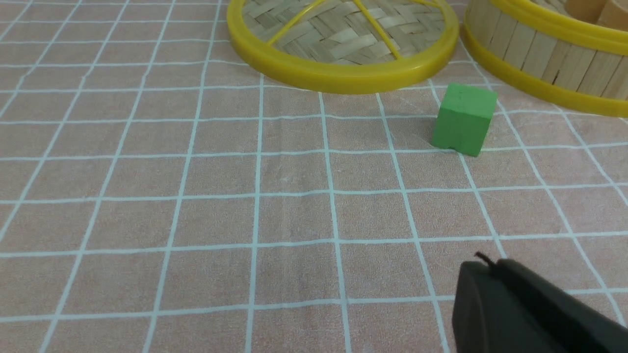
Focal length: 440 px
the green cube at <463, 120> camera depth: 29.7 centimeters
the spot at pixel <155, 52> depth value: 38.9 centimeters
the lid at <343, 34> distance from viewpoint: 37.6 centimeters
Euclidean distance the spot at pixel <506, 301> to the spot at pixel <327, 310>: 14.0 centimeters
the spot at pixel <154, 102> depth: 33.8 centimeters
the spot at pixel <327, 310> distance to camera: 22.4 centimeters
the spot at pixel <457, 68> distance from lens: 39.2 centimeters
the spot at pixel <206, 323> compared to the spot at pixel <506, 301>, nearer: the spot at pixel <506, 301>
